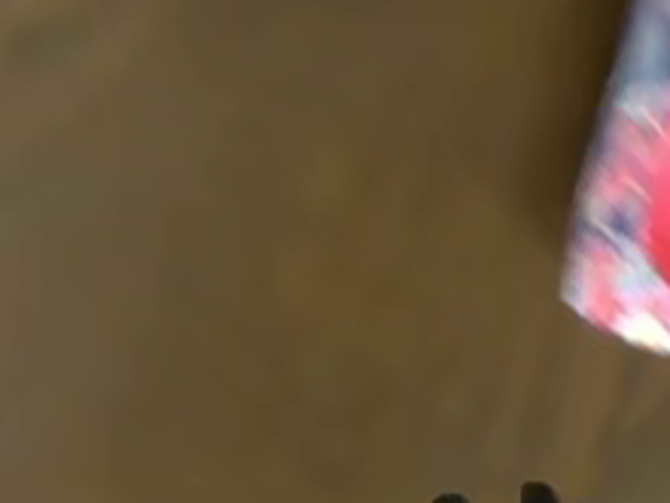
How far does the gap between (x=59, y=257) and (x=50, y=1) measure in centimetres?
10.1

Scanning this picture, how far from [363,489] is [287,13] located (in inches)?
6.67

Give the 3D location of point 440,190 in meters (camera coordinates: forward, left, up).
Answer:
(0.333, -0.036, 0.021)

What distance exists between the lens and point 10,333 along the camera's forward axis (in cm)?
40.1

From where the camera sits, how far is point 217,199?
1.204 feet

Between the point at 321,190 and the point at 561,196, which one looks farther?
the point at 321,190

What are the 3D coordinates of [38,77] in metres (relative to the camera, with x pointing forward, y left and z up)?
(0.403, 0.114, 0.068)

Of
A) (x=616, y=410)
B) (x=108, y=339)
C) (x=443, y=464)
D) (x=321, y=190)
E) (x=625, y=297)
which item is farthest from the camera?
(x=108, y=339)

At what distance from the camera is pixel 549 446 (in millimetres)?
313

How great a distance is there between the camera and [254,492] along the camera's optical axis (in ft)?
1.165

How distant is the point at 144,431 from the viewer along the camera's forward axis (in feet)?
1.228

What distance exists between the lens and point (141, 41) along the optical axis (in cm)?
38.4

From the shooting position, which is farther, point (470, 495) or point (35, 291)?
point (35, 291)

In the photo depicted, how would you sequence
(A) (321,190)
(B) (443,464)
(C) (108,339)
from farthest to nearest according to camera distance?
(C) (108,339) → (A) (321,190) → (B) (443,464)

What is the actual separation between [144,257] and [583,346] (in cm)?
16.6

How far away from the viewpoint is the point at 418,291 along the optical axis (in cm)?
33.4

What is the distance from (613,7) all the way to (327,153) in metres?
0.110

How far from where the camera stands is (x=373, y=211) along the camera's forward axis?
0.342 m

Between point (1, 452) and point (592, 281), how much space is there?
0.810ft

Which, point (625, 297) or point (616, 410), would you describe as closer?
point (625, 297)

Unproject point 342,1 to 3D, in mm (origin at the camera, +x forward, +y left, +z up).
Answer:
(351, -4, 89)

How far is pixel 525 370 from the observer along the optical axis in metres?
0.318

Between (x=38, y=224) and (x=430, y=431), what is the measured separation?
0.575ft
